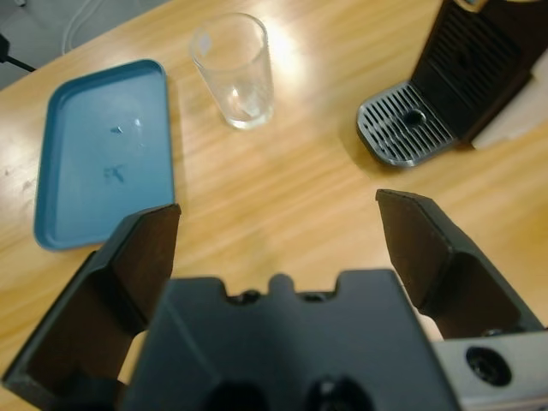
<question>i need the depth for pixel [263, 216]
Measure in inches. Roughly is fine. Answer in a sentence.</question>
<answer>The depth of pixel [263, 216] is 11 inches.</answer>
<question>Identify the one closer to the camera: pixel [56, 133] or pixel [434, 82]. Answer in a sentence.</question>
<answer>Between pixel [434, 82] and pixel [56, 133], the nearer to the camera turns out to be pixel [434, 82].</answer>
<question>Work out how far pixel [101, 47] is from the camera's viewpoint. Measure in inches. Roughly is fine. Answer in a sentence.</question>
<answer>In camera coordinates, pixel [101, 47] has a depth of 14 inches.</answer>
